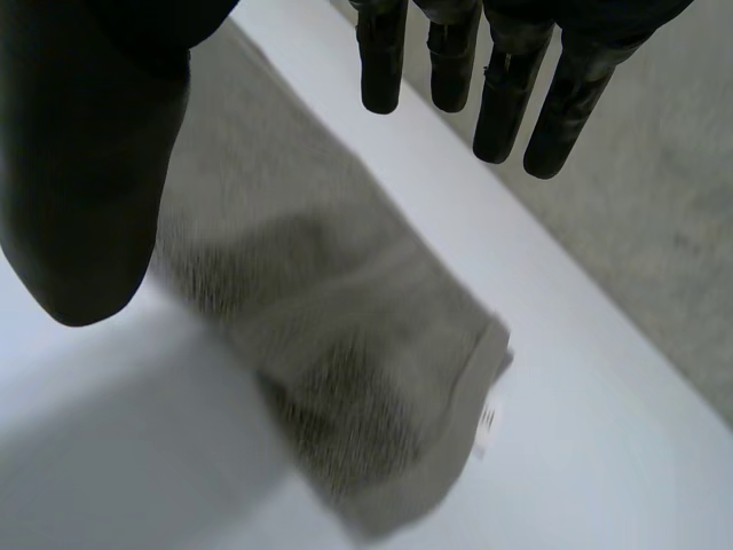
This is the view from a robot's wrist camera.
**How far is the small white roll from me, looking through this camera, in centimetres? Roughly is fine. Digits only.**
Not found

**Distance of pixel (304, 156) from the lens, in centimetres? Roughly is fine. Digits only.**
34

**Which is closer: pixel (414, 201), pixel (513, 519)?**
pixel (513, 519)

